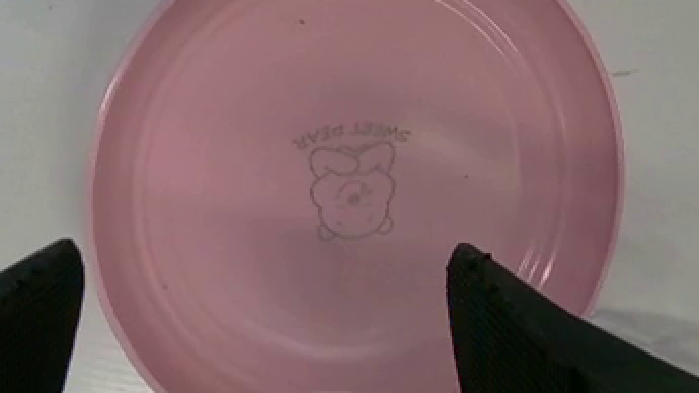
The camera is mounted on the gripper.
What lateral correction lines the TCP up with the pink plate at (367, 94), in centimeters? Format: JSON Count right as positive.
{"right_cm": 3.2}
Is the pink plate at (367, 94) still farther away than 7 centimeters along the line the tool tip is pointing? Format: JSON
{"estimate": true}
